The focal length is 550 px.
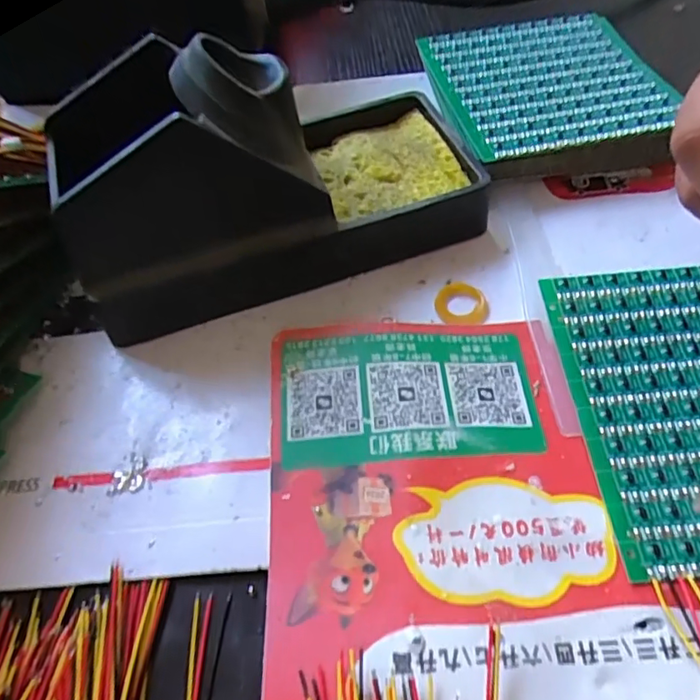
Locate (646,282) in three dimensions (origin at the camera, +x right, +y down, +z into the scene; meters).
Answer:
(0.103, -0.023, 0.194)

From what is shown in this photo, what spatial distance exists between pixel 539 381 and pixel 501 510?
0.156 ft

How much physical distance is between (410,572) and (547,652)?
0.04m

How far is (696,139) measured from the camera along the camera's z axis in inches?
5.96

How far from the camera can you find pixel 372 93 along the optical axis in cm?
29.8

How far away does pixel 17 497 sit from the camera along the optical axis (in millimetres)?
173

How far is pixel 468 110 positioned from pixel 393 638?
20.6cm

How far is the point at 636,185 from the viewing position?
235mm

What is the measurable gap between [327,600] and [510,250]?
14.4cm

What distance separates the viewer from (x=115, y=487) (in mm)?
173

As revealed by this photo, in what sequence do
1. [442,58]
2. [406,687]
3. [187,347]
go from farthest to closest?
1. [442,58]
2. [187,347]
3. [406,687]

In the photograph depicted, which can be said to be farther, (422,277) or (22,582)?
(422,277)

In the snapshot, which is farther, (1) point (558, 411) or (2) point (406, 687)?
(1) point (558, 411)

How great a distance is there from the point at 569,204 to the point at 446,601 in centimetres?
16.7

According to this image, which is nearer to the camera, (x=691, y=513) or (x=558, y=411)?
(x=691, y=513)

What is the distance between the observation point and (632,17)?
0.34 m

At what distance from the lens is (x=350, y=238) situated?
202 millimetres

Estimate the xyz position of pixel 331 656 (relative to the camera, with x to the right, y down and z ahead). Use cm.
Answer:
(-0.5, 7.6, 13.8)

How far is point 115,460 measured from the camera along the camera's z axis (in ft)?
0.58

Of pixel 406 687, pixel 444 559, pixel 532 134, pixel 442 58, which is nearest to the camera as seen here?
pixel 406 687

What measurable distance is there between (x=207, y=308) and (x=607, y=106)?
18.7 cm

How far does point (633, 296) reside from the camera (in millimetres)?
191

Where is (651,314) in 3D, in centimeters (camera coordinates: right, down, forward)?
(10.2, -1.2, 18.8)
